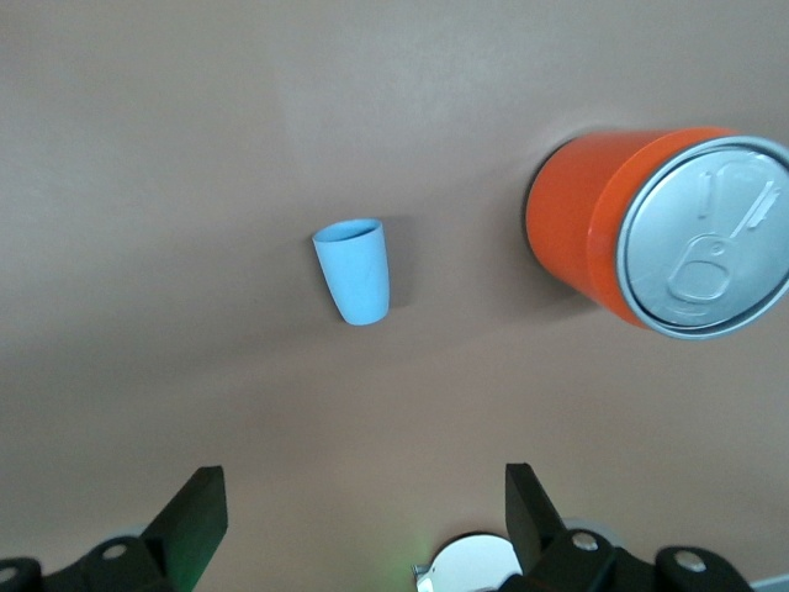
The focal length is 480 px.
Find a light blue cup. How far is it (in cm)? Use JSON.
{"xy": [351, 246], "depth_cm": 50.2}
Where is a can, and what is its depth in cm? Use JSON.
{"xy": [663, 225], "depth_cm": 37.8}
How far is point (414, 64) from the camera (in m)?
0.510
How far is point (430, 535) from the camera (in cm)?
72.0
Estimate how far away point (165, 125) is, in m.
0.512
